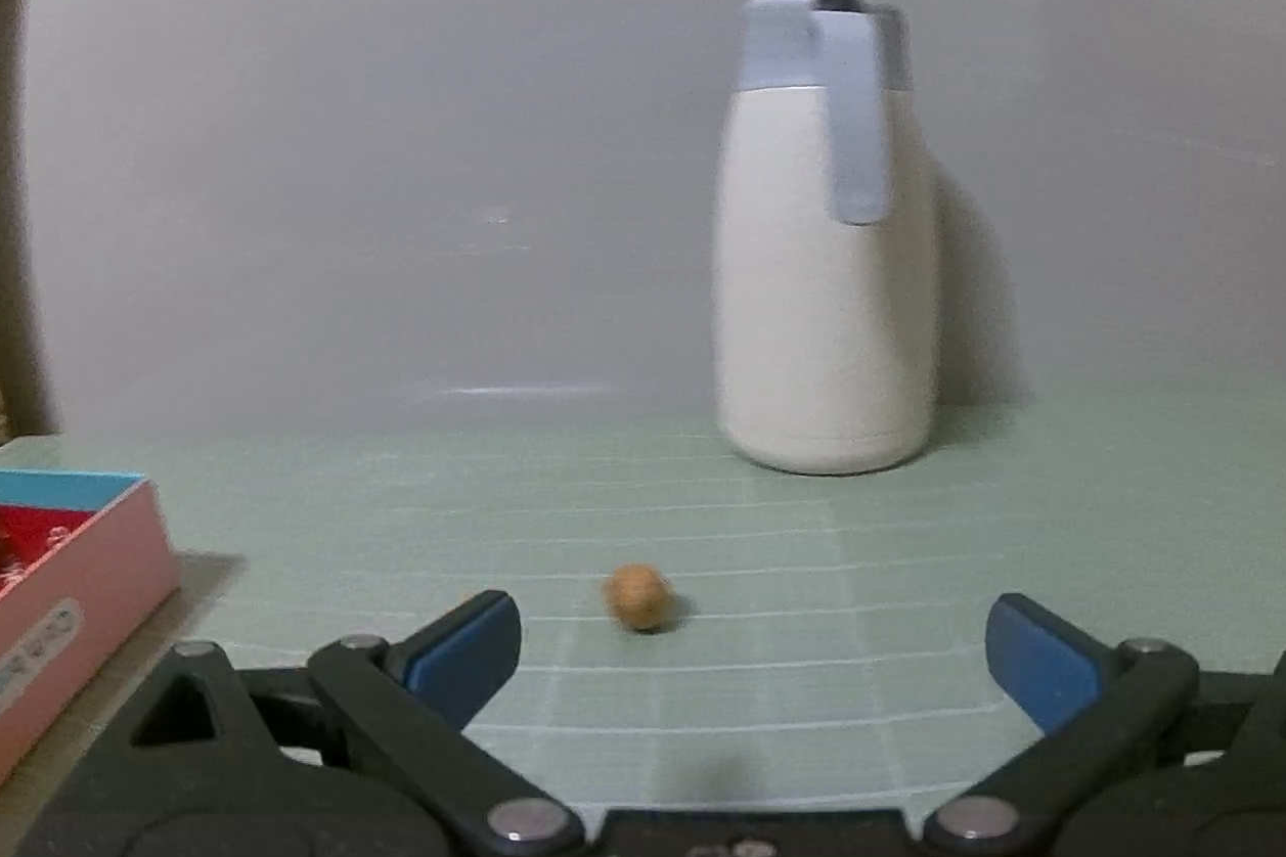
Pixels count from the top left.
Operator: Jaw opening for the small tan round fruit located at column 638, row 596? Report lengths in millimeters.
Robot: 26 millimeters, roughly.
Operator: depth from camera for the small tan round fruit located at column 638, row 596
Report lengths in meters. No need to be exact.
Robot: Maybe 0.28 meters.
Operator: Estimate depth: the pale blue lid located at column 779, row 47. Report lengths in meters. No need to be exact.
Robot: I'd say 0.37 meters.
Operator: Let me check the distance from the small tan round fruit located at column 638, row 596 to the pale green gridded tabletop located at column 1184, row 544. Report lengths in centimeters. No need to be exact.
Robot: Looks like 26 centimeters.
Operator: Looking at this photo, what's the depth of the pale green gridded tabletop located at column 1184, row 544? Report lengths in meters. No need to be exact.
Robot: Depth: 0.34 meters.
